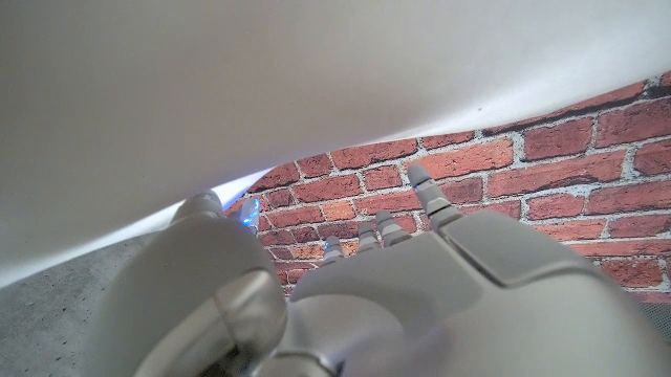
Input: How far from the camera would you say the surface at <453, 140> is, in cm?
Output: 42.9 centimetres
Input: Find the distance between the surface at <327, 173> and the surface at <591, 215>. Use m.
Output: 0.522 metres
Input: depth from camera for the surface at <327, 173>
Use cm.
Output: 55.6 centimetres
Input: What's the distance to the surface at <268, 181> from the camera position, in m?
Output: 0.631 metres
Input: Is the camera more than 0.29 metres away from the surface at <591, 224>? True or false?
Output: true
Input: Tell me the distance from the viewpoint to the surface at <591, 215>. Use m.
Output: 0.444 metres
